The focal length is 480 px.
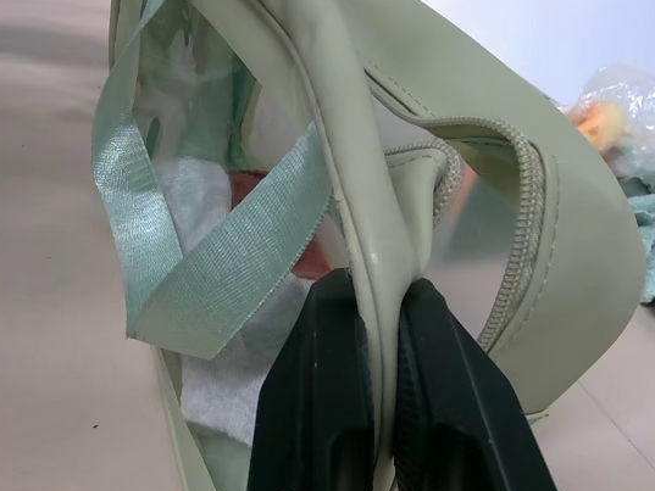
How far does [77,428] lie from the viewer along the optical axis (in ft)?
0.61

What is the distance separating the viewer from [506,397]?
0.07 m

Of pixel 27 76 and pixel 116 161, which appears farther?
pixel 27 76

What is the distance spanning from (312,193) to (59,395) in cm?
15.7

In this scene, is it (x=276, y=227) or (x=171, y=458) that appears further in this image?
(x=171, y=458)

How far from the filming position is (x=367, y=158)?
0.284 feet

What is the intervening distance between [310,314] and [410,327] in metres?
0.01

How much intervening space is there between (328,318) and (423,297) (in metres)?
0.02

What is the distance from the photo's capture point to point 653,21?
0.56 metres

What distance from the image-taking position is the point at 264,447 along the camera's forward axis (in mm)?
61

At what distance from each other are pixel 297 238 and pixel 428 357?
50mm

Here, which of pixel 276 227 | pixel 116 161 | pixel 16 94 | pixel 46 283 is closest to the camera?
pixel 276 227

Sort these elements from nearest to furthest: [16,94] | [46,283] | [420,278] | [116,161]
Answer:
1. [420,278]
2. [116,161]
3. [46,283]
4. [16,94]

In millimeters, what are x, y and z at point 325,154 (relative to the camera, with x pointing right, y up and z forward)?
(0, 17, 90)

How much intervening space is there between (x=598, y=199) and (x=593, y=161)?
0.058 feet

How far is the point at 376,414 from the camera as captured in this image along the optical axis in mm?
71

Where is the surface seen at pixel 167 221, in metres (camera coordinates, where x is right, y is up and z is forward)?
(-0.058, 0.009, 0.174)

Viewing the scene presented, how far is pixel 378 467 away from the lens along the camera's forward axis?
71 millimetres

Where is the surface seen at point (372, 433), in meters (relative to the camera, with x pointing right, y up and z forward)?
(0.006, -0.024, 0.062)

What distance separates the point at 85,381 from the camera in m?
0.20

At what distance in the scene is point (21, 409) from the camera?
0.605ft

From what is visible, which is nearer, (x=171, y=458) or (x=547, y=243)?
(x=547, y=243)
